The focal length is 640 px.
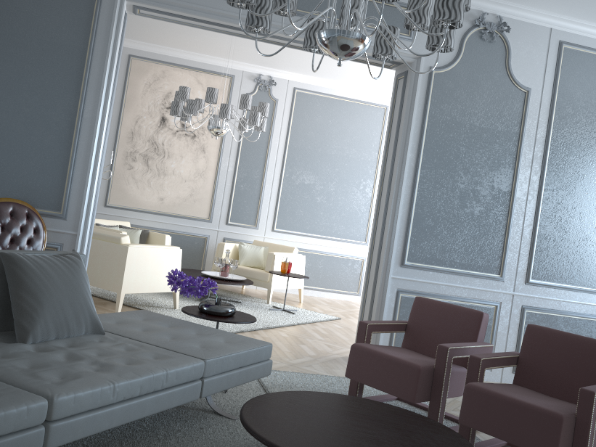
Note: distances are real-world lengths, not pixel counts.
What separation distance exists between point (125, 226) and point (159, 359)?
196 inches

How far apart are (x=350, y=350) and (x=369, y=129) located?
5277 millimetres

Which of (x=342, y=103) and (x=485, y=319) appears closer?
(x=485, y=319)

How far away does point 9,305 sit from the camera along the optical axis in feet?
8.22

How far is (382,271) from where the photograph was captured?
4586 millimetres

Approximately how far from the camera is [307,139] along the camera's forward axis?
8141 millimetres

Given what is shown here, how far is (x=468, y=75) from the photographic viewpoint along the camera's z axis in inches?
184

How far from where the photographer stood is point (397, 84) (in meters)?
4.77

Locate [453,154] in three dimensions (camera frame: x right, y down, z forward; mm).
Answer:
(1118, -501, 4658)

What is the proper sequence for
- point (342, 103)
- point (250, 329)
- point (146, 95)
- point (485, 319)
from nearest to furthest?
point (485, 319), point (250, 329), point (146, 95), point (342, 103)

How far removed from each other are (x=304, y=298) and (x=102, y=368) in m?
5.77

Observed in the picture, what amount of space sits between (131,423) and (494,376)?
3001 mm

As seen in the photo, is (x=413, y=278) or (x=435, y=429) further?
(x=413, y=278)

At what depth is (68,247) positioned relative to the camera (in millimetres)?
4022

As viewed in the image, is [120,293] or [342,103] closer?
[120,293]

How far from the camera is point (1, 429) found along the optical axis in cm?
168

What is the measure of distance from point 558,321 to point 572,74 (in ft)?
6.10

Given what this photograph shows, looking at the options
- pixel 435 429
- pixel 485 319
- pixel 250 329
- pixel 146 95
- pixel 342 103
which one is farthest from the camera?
pixel 342 103

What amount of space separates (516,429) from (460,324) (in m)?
0.87

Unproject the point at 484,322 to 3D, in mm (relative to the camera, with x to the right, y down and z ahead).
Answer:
(1004, 532, 3533)

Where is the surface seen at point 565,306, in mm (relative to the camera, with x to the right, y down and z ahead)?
(2015, 623, 4953)

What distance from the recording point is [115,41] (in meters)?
4.04

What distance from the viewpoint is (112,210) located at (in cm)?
758
